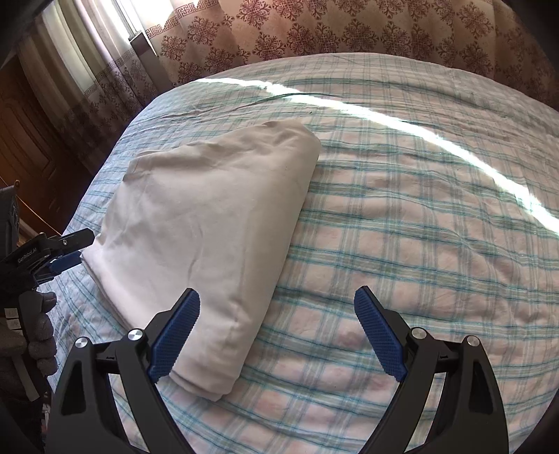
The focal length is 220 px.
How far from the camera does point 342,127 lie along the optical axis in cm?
23.4

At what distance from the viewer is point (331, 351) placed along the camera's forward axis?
122 mm

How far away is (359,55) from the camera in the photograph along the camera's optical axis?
320 millimetres

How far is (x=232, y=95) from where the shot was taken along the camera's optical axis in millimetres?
360

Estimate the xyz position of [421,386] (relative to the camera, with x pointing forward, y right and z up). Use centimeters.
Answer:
(4.1, 4.3, -4.7)

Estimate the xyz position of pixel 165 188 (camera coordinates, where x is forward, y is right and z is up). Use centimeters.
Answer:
(19.4, -11.3, 4.2)

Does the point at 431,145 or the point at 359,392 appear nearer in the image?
the point at 359,392

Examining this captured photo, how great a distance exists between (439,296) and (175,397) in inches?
8.48

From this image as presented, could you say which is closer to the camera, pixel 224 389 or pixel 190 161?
pixel 224 389

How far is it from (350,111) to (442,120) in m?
0.134

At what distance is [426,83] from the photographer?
0.228 m

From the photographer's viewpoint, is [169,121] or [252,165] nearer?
[252,165]

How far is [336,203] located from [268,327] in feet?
0.377

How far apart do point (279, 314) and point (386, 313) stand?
0.083m

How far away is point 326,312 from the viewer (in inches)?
5.32

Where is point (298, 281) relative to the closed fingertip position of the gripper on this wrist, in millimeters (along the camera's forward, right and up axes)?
(25, 15, -1)

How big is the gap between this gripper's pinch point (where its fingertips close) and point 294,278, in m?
0.030

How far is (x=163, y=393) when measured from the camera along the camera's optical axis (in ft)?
0.404

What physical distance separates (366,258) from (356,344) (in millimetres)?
62

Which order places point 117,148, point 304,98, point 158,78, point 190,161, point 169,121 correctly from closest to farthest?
point 190,161 < point 304,98 < point 169,121 < point 117,148 < point 158,78

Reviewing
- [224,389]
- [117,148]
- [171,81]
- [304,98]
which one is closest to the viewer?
[224,389]

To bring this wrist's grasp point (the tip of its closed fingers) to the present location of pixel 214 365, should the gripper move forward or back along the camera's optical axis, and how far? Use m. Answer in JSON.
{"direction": "back", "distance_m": 0.019}

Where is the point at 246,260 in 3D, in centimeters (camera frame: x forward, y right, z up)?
(13.9, -2.0, -1.9)

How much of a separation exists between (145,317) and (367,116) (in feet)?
1.070

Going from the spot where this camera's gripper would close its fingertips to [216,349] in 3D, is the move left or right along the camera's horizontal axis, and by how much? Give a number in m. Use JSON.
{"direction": "left", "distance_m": 0.039}

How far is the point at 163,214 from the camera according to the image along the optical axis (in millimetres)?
181

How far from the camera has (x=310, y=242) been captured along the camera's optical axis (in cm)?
16.8
